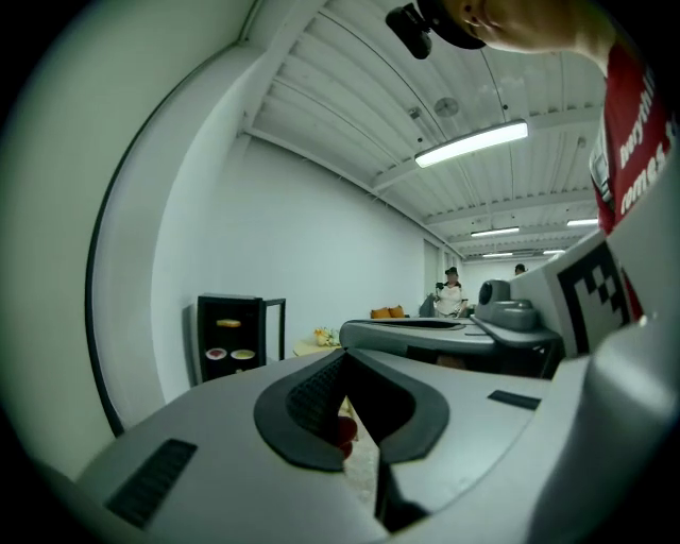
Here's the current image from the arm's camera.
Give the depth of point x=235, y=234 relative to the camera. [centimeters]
135.2 cm.
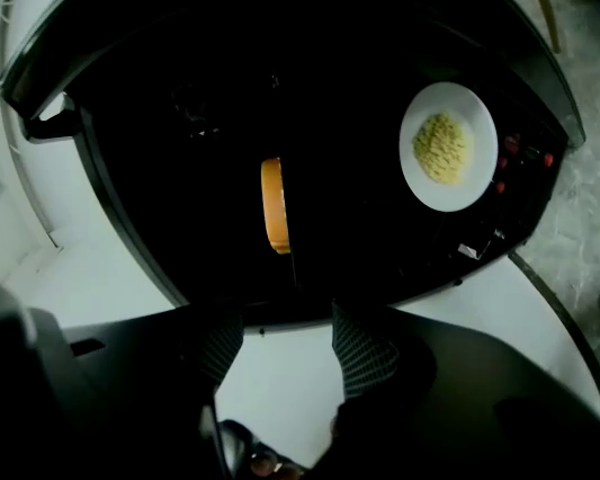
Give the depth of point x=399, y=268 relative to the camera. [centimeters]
30.2 cm.
